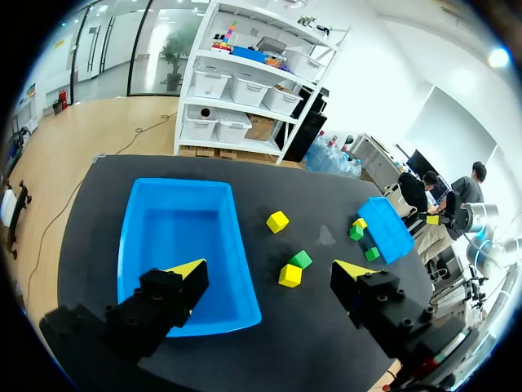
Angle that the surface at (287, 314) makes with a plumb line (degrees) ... 90
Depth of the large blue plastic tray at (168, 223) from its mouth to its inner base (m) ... 0.068
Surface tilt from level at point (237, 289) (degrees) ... 85
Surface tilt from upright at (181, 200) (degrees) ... 3
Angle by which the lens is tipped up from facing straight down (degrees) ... 48
